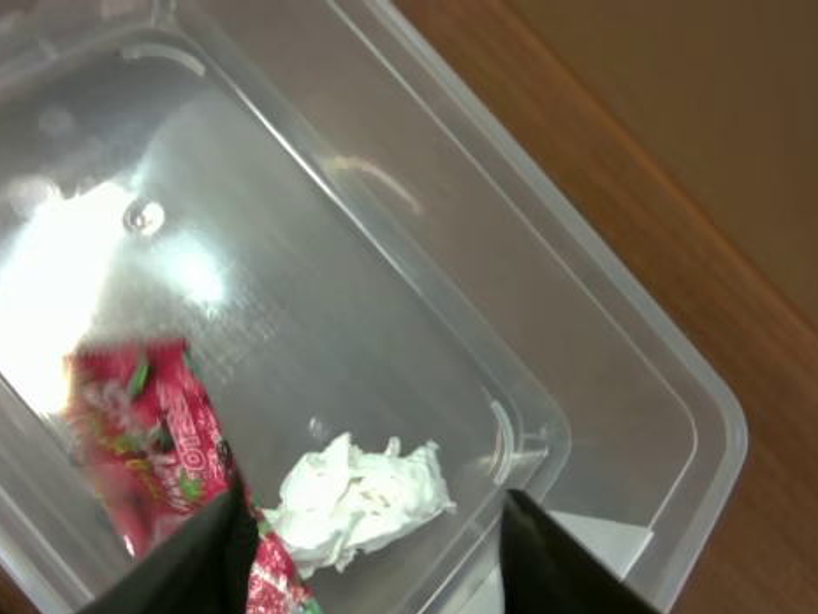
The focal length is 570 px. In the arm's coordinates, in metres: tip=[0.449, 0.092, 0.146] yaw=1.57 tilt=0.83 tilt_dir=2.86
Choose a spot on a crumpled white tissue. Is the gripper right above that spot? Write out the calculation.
Crumpled white tissue: pixel (359, 504)
Going straight down, the gripper lands at: (276, 517)
Offset right in the picture ≈ 0.029 m
Offset up in the picture ≈ 0.005 m
Picture right, in the arm's axes = (cos(yaw), sin(yaw)) = (cos(1.57), sin(1.57)) = (0.001, 1.000)
Picture up, in the arm's axes = (-sin(yaw), cos(yaw)) = (-1.000, 0.001)
Move = offset right · picture right + offset up · picture up = 0.029 · (0.001, 1.000) + 0.005 · (-1.000, 0.001) = (-0.005, 0.029) m
Goal = tip + move = (0.449, 0.092) + (-0.005, 0.029) = (0.444, 0.121) m
Distance to move = √((-0.005)² + 0.029²) = 0.029 m
Lined up (within 0.02 m)? 0.029 ≥ 0.02, so no
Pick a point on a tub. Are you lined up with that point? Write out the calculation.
Tub: pixel (519, 298)
Going straight down, the gripper lands at: (276, 517)
Offset right in the picture ≈ 0.095 m
Offset up in the picture ≈ 0.089 m
Picture right, in the arm's axes = (cos(yaw), sin(yaw)) = (cos(1.57), sin(1.57)) = (0.001, 1.000)
Picture up, in the arm's axes = (-sin(yaw), cos(yaw)) = (-1.000, 0.001)
Move = offset right · picture right + offset up · picture up = 0.095 · (0.001, 1.000) + 0.089 · (-1.000, 0.001) = (-0.089, 0.095) m
Goal = tip + move = (0.449, 0.092) + (-0.089, 0.095) = (0.360, 0.187) m
Distance to move = √((-0.089)² + 0.095²) = 0.130 m
Lined up (within 0.02 m)? 0.130 ≥ 0.02, so no
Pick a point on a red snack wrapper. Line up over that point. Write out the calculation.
Red snack wrapper: pixel (148, 440)
Going straight down, the gripper lands at: (276, 517)
Offset right in the picture ≈ -0.046 m
Offset up in the picture ≈ 0.026 m
Picture right, in the arm's axes = (cos(yaw), sin(yaw)) = (cos(1.57), sin(1.57)) = (0.001, 1.000)
Picture up, in the arm's axes = (-sin(yaw), cos(yaw)) = (-1.000, 0.001)
Move = offset right · picture right + offset up · picture up = -0.046 · (0.001, 1.000) + 0.026 · (-1.000, 0.001) = (-0.026, -0.046) m
Goal = tip + move = (0.449, 0.092) + (-0.026, -0.046) = (0.423, 0.046) m
Distance to move = √((-0.026)² + (-0.046)²) = 0.053 m
Lined up already (within 0.02 m)? 0.053 ≥ 0.02, so no
